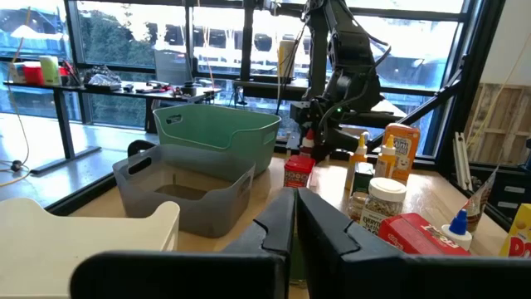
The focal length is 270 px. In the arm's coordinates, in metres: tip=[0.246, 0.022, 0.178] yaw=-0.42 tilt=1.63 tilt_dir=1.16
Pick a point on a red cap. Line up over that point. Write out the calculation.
Red cap: pixel (299, 164)
Where the gripper would land: below the picture
Offset right in the picture: about 0.053 m
Offset up in the picture: about 0.339 m
Picture right, in the arm's axes = (cos(yaw), sin(yaw)) = (cos(-0.42), sin(-0.42)) = (0.913, -0.408)
Picture up, in the arm's axes = (-sin(yaw), cos(yaw)) = (0.408, 0.913)
Move = offset right * picture right + offset up * picture up = 0.053 * (0.913, -0.408) + 0.339 * (0.408, 0.913) = (0.187, 0.288) m
Goal = tip + move = (0.246, 0.022) + (0.187, 0.288) = (0.433, 0.310) m
Distance to move = sqrt(0.187^2 + 0.288^2) = 0.343 m
Already lined up (within 0.02 m)? 0.343 >= 0.02, so no
